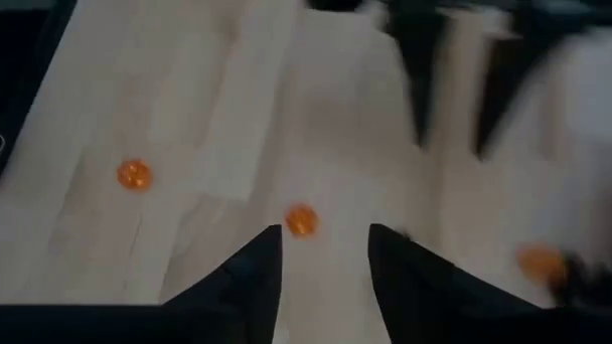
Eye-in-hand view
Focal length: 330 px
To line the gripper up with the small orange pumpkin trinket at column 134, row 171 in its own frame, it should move 131 mm left and 23 mm down.
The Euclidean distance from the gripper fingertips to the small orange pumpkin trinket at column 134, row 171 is 193 mm.
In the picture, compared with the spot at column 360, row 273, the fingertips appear higher.
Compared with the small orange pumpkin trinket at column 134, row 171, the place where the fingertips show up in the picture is lower.
